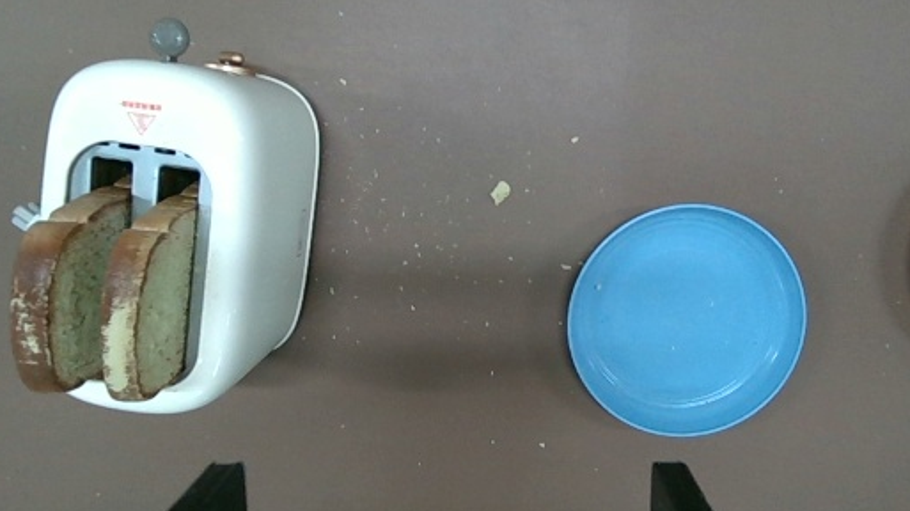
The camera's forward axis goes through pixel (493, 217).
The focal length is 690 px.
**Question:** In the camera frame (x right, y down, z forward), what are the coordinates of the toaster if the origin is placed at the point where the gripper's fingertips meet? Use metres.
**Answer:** (-0.151, -0.116, 0.249)

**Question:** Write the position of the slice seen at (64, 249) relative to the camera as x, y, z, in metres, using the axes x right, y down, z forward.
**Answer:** (-0.226, 0.017, 0.359)

